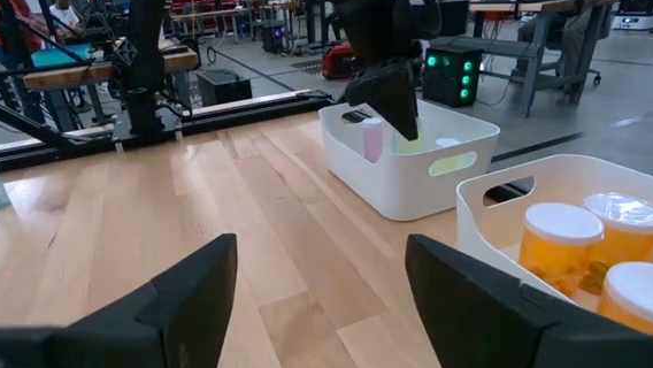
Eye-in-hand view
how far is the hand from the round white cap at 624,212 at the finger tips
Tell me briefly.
About 10.8 inches from the round white cap at 624,212.

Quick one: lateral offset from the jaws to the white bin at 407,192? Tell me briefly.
Looks like 4.3 inches to the right.

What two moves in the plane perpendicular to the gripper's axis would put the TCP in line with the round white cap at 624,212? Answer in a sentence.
In the gripper's frame, pointing the fingers straight at the round white cap at 624,212 calls for a shift of 9.0 inches to the right and 1.9 inches down.

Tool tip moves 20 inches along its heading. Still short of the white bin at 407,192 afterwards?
no

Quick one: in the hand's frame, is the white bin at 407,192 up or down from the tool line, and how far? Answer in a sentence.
In gripper coordinates, the vertical correction needed to align with the white bin at 407,192 is 3.0 inches down.

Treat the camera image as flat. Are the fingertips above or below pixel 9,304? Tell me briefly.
The fingertips appear above pixel 9,304 in the camera image.

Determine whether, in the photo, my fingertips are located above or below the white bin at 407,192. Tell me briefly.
The fingertips appear below the white bin at 407,192 in the photo.

